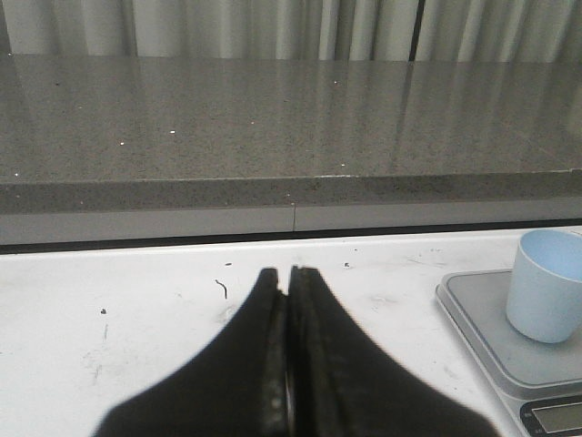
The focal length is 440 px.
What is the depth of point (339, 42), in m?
1.143
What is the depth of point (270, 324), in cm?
9.1
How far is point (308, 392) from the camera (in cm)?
7.7
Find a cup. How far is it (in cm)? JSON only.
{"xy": [544, 299], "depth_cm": 37.8}
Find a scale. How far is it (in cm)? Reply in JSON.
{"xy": [534, 377], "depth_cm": 37.4}
